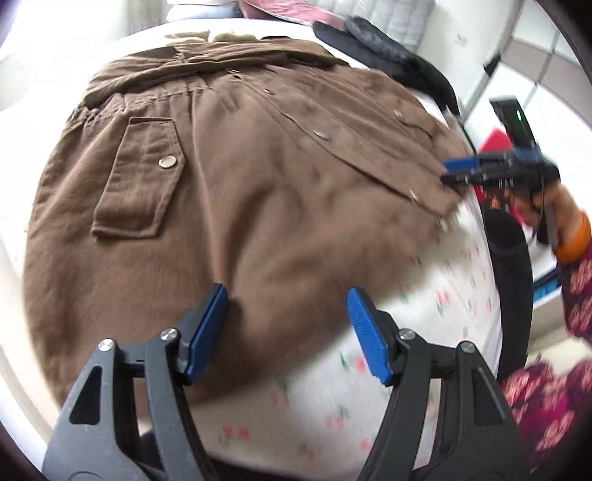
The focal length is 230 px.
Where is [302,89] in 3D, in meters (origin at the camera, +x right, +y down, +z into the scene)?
(0.022, -0.213, 0.283)

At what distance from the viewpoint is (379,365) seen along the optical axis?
0.07m

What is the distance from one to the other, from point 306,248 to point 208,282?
6.5 cm

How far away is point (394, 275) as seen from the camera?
15.1 cm

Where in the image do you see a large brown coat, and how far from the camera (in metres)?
(241,177), 0.172 metres

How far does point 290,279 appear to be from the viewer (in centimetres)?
13.2

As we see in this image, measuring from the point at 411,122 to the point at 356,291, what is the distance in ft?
1.01

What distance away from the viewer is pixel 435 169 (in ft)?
0.74

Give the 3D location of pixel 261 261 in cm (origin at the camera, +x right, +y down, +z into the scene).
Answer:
(-1.6, 1.6, 13.9)

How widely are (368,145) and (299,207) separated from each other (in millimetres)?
128

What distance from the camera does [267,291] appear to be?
0.416 feet

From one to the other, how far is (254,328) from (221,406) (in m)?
0.05

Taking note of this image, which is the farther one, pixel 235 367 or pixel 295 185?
pixel 295 185

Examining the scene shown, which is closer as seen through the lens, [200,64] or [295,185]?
[295,185]

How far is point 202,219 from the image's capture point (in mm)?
149

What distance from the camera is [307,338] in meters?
0.12

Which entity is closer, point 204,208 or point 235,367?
point 235,367

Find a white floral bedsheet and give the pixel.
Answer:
[425, 295]

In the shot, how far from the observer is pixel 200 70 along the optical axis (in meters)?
0.26
